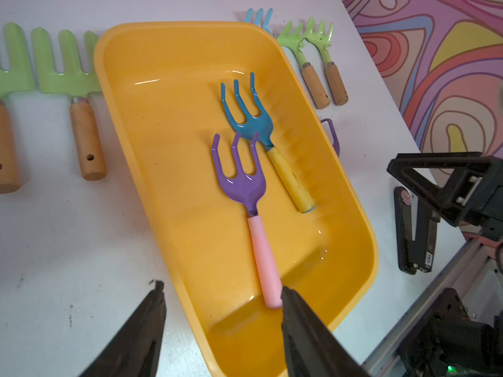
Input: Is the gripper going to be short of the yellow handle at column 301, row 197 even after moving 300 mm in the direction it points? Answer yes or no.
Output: no
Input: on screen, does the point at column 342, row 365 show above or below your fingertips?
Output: below
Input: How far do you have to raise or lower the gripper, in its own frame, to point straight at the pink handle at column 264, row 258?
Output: 11.5 cm down
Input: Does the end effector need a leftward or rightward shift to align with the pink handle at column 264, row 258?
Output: right
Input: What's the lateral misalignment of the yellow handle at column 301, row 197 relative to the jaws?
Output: 11.7 cm right
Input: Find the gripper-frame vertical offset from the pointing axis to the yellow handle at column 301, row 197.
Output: 7.6 cm down
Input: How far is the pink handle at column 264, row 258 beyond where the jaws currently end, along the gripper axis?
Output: 13.7 cm
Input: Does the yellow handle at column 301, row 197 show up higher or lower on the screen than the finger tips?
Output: higher
